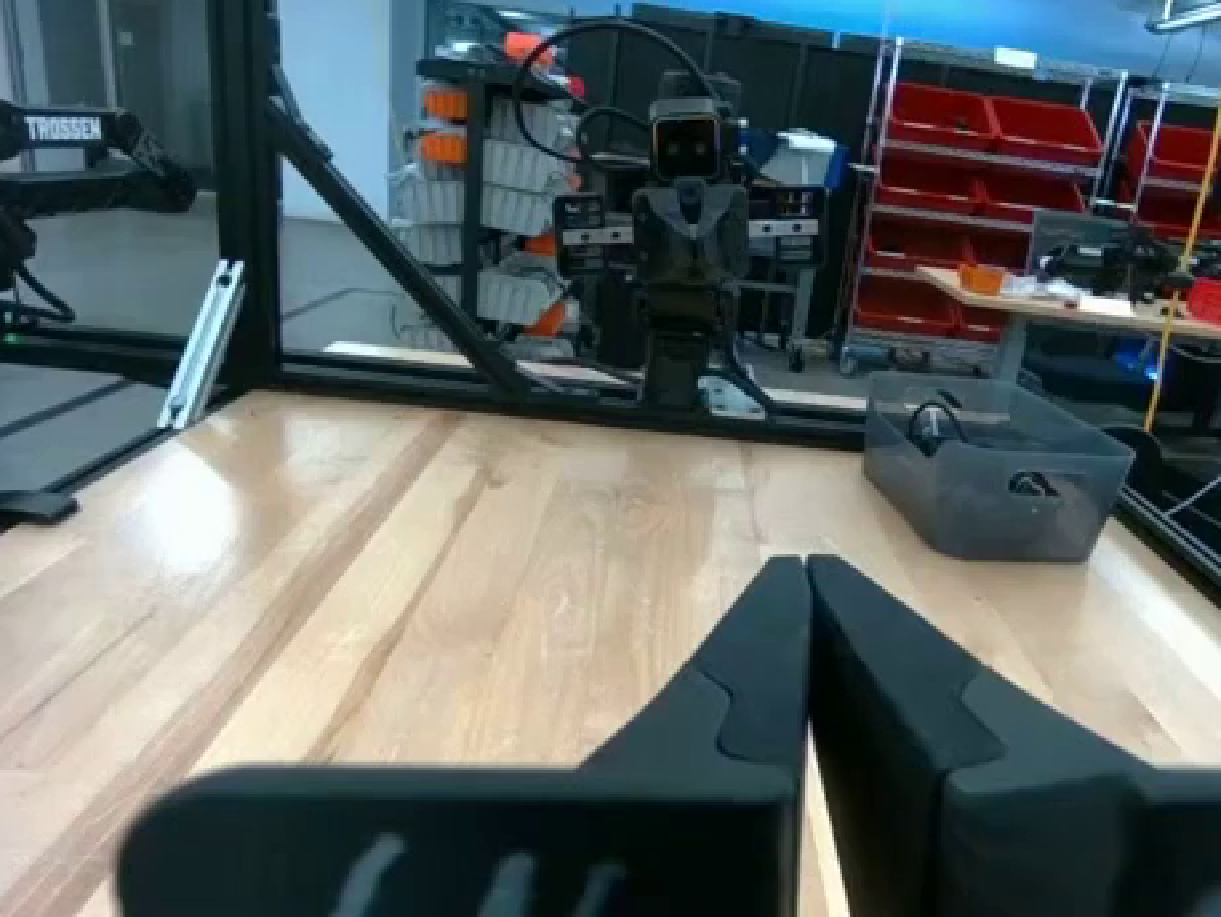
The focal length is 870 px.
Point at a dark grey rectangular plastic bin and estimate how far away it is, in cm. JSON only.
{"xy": [1006, 499], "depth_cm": 55.9}
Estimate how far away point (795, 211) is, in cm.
58.7
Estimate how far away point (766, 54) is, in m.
3.917
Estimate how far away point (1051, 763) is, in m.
0.058
